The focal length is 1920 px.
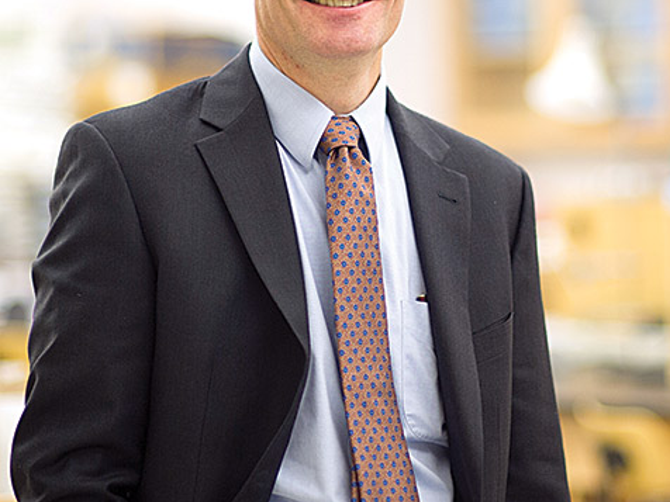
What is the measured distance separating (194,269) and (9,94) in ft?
19.2

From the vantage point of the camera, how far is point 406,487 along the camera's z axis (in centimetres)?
187

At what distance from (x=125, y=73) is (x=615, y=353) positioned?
2.91m

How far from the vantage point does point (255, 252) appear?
1858mm

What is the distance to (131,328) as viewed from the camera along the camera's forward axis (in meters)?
1.83

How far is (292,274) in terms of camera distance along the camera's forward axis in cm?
187

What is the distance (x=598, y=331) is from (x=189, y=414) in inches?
141

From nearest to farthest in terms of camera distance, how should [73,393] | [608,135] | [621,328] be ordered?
[73,393] → [621,328] → [608,135]

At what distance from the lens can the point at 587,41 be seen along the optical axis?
7.26 metres

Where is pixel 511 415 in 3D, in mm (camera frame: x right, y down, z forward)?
(186, 174, 2031)

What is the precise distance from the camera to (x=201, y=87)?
1979 mm

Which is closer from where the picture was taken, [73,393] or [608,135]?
[73,393]

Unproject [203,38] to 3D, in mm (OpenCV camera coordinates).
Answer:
(-507, -819, 7425)

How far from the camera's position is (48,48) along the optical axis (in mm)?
7720

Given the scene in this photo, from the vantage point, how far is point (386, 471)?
73.4 inches

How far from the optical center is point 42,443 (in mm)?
1828

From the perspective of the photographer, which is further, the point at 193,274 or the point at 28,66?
the point at 28,66

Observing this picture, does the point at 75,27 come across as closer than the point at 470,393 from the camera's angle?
No

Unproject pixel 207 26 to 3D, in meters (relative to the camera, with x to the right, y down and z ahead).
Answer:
(-0.52, -0.92, 7.85)

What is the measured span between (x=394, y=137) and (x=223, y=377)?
35cm

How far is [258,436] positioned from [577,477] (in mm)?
3005

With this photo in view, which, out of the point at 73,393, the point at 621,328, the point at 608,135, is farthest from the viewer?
the point at 608,135

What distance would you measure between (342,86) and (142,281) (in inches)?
11.5
